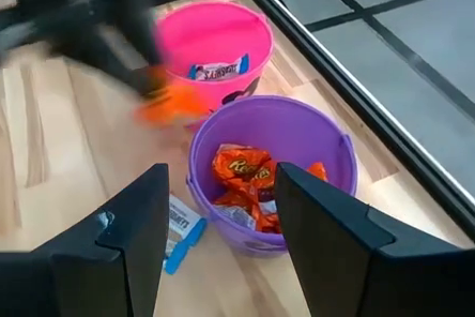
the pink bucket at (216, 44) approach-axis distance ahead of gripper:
40.2 centimetres
